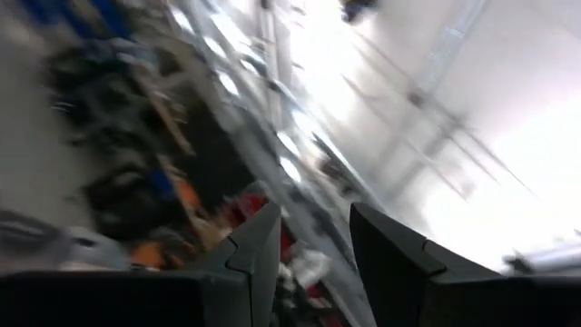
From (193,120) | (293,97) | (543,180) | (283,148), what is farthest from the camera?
(283,148)

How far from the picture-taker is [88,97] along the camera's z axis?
3.333 metres

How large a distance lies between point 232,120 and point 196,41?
1.147 meters

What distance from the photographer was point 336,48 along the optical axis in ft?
8.431

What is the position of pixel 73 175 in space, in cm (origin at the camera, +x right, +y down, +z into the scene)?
(-212.3, 9.1, 281.3)

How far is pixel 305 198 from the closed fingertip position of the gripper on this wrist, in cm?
428.3

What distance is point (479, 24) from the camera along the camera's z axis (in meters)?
1.595

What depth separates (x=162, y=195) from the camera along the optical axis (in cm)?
306.0

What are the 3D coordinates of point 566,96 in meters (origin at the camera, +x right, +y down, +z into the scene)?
(1.383, -0.352, 1.471)

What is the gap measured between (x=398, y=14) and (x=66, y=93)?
3.483 meters

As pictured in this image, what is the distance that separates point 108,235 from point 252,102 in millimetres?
2361

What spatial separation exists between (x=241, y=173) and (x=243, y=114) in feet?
2.808

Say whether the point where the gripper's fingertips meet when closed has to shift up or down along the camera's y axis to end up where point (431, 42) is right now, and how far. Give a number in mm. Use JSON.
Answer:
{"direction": "up", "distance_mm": 819}

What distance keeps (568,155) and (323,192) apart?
2835 millimetres

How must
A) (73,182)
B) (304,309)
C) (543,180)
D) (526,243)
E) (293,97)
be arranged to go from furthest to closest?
(293,97), (73,182), (526,243), (543,180), (304,309)

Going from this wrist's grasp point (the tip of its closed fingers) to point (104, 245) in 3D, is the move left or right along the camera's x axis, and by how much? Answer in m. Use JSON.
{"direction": "left", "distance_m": 0.351}

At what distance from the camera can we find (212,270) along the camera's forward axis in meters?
0.059

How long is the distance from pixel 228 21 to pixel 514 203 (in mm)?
3352

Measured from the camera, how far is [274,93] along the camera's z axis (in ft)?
12.227

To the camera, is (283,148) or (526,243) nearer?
(526,243)

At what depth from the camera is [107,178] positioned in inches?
116.87

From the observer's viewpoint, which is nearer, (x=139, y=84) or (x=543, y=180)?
(x=543, y=180)

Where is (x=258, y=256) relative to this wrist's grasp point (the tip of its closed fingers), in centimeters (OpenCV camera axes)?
(-1.8, 0.2, -4.2)

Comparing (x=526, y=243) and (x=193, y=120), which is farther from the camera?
(x=193, y=120)

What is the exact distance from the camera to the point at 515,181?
1952 mm

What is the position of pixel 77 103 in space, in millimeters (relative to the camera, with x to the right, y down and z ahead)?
(-2427, -714, 3284)

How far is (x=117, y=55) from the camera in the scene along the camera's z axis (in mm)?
3509
